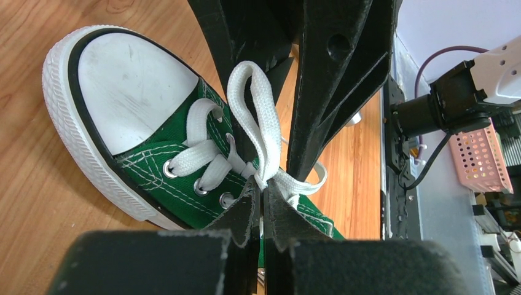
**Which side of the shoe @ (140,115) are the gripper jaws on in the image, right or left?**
Right.

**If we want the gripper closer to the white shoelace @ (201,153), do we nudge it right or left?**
Left.

